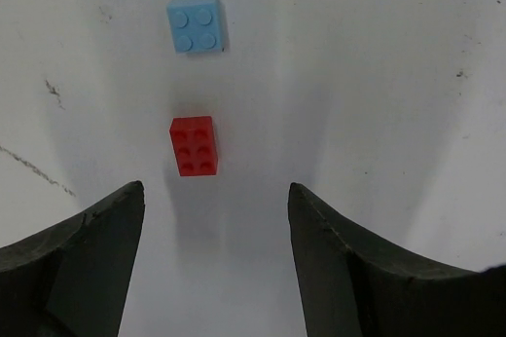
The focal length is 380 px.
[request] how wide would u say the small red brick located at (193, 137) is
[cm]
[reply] 1.7 cm
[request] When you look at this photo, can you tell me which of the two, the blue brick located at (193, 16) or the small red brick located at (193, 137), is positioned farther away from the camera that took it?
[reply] The small red brick
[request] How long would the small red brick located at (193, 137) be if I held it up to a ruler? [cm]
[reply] 2.5 cm
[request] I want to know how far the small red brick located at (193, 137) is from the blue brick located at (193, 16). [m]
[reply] 0.049 m
